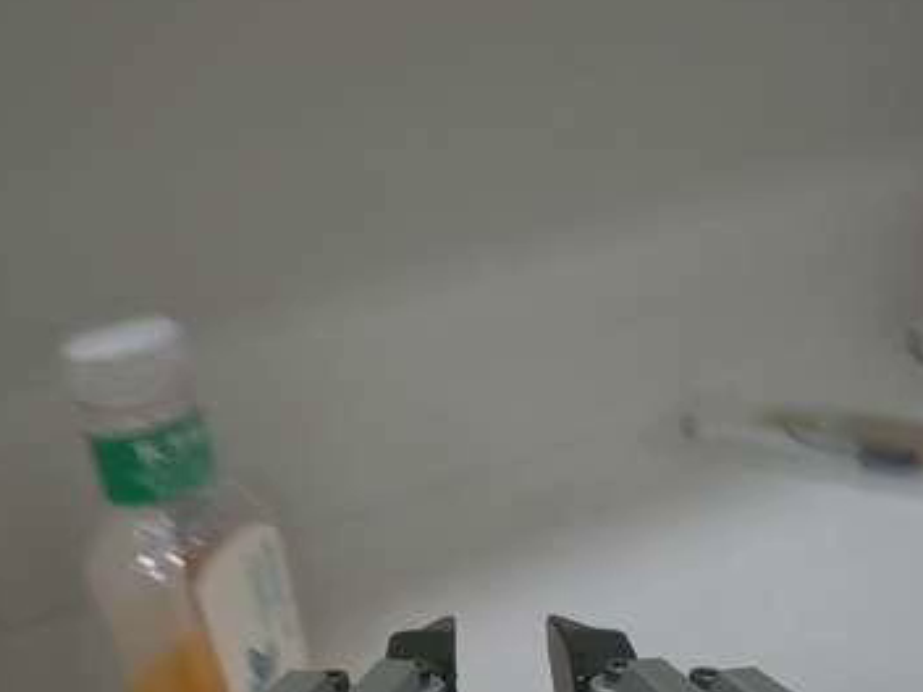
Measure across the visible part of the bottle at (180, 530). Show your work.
Actual size: about 6.2 cm
Opposite edges: (88, 560), (255, 506)
Size in the image = sqrt((255 - 88)^2 + (560 - 506)^2) = 176 px
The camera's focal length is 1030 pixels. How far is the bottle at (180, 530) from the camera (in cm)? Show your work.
Depth = focal length * actual size / size in the image = 1030 * 6.2 / 176 = 36.3 cm
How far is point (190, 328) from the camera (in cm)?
56.0
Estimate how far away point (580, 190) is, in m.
0.629
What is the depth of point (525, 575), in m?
0.557
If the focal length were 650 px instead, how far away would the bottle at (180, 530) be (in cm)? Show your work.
Depth = focal length * actual size / size in the image = 650 * 6.2 / 176 = 22.9 cm
